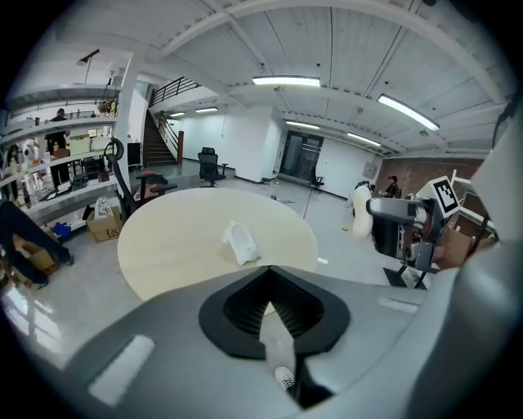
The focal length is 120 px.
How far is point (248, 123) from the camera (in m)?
3.978
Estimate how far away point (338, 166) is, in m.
4.955
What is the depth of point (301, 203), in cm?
349.8
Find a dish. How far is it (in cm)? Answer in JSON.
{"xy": [242, 244], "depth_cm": 40.0}
